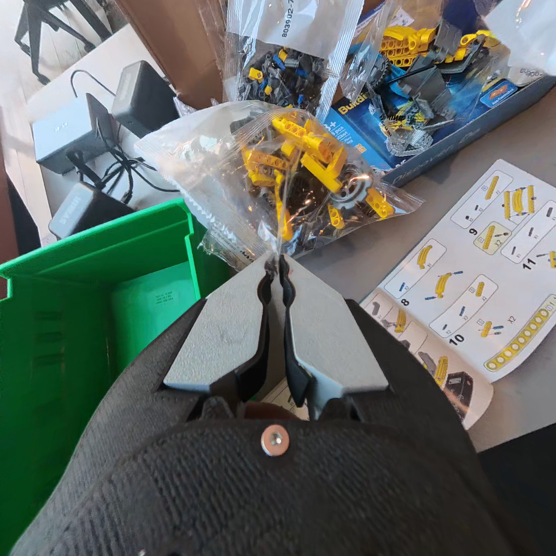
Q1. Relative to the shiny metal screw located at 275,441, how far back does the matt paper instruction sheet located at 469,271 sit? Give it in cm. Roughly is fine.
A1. 17 centimeters

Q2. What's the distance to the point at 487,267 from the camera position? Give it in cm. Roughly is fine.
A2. 22 centimeters

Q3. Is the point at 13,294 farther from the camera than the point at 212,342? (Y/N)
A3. Y

